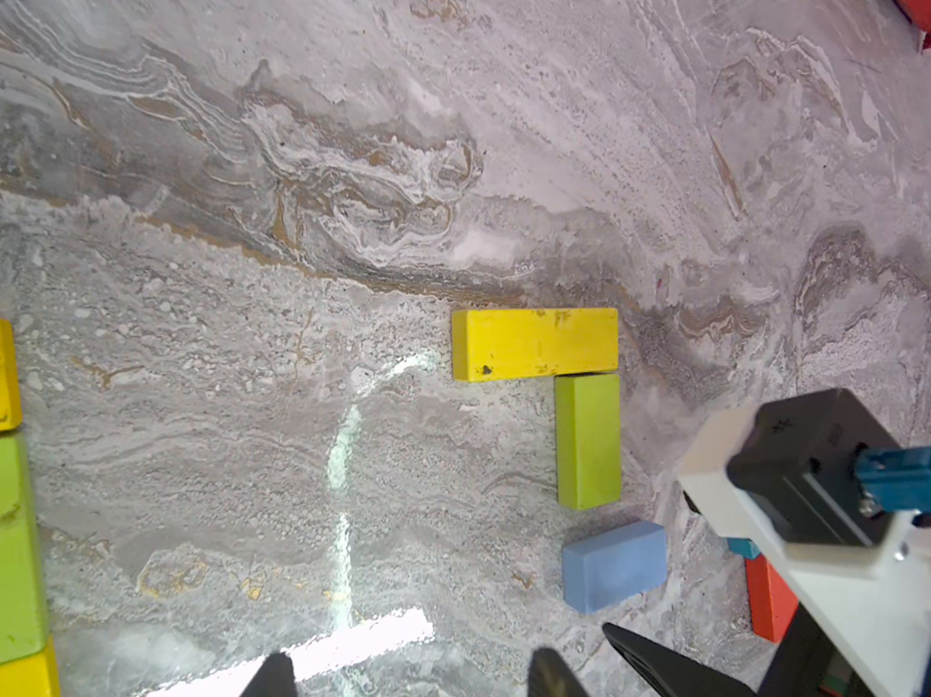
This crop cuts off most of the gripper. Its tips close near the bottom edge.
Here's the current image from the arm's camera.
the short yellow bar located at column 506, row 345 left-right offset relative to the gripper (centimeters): right: 4
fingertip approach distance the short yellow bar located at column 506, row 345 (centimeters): 15
